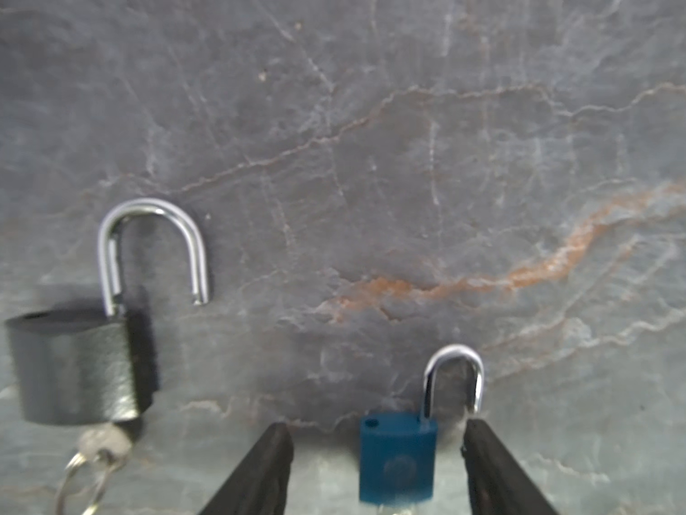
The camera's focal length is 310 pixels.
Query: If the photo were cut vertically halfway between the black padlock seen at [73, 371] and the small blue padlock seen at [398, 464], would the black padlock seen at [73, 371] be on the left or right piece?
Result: left
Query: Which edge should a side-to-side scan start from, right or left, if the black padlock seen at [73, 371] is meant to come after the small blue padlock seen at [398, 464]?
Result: right
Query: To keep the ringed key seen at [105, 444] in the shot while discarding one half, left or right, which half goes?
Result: right
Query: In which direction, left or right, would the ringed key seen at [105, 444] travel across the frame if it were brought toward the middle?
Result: right
